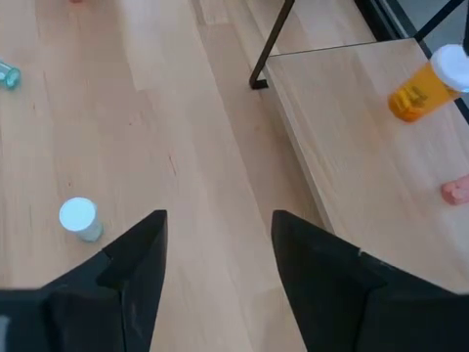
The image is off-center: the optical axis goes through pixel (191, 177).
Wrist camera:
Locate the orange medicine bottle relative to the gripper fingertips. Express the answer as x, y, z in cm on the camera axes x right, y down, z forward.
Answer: (21.2, -10.4, 15.7)
